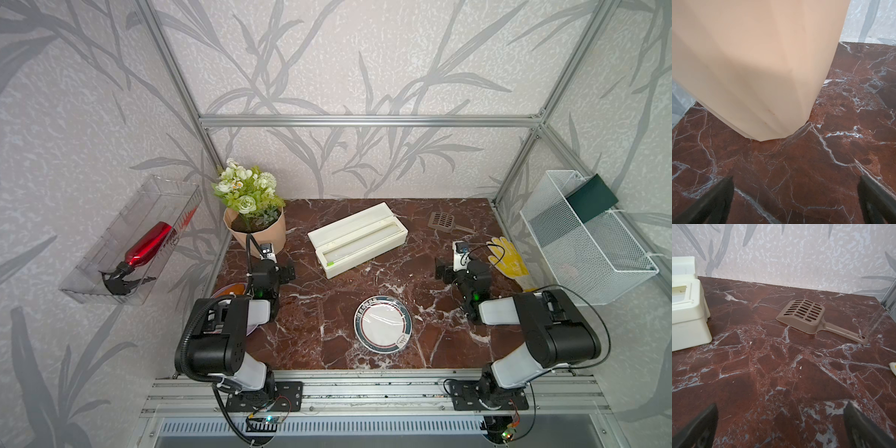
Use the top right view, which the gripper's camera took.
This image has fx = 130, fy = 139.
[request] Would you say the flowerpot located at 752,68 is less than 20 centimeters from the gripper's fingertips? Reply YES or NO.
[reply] YES
